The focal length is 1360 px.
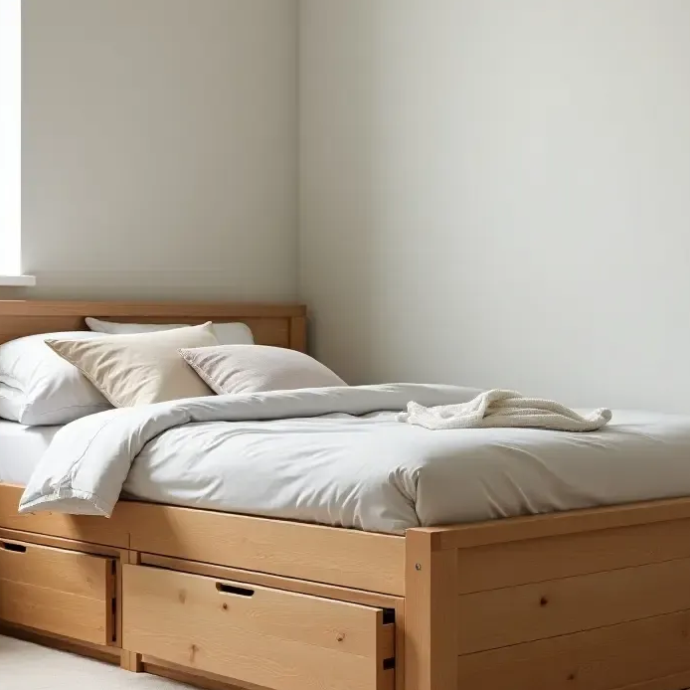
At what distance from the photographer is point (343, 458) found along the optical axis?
2.69 m

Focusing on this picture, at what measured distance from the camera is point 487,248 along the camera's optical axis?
4.27 metres

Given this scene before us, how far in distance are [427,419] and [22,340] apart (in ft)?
4.50

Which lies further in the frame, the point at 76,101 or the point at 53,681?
the point at 76,101

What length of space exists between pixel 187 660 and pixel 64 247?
1.71 meters

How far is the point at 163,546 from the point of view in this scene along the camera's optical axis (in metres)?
3.08

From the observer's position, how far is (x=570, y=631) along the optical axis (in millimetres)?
2784

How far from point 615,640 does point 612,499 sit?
0.98ft

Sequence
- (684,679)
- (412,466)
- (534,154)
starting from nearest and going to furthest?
1. (412,466)
2. (684,679)
3. (534,154)

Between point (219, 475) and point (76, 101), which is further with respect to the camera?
point (76, 101)

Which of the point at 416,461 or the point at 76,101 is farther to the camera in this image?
the point at 76,101

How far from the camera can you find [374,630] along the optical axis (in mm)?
2551

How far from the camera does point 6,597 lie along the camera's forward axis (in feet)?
11.8

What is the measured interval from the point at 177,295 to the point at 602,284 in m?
1.48

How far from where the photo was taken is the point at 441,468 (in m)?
2.55

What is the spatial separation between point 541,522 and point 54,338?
170cm

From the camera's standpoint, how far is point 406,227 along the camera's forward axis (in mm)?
4539

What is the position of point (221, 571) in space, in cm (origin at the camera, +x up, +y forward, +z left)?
(-49, 294, 27)

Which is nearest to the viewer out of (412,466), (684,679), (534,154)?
(412,466)

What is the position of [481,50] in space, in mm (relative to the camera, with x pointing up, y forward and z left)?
(934, 4278, -433)

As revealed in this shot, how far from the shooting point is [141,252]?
4495 mm

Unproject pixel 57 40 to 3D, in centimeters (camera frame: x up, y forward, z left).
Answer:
(95, 425, 90)

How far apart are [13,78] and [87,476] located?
5.25ft
